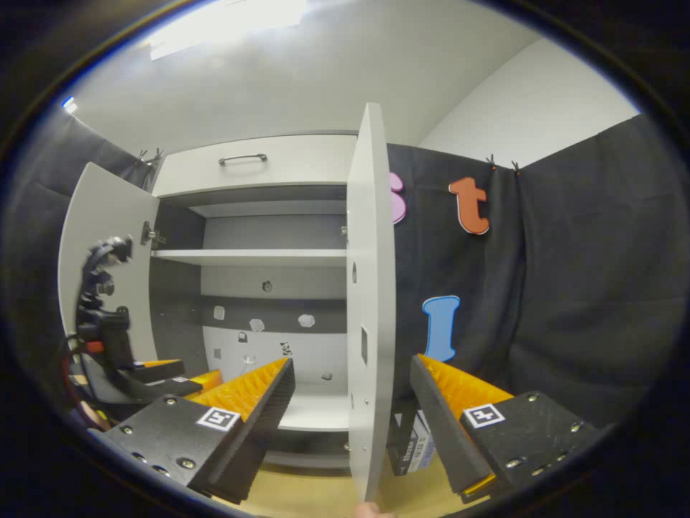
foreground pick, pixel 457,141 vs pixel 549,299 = pixel 549,299
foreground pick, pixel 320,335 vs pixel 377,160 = pixel 377,160
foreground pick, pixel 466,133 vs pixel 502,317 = pixel 502,317
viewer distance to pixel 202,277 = 0.656 metres
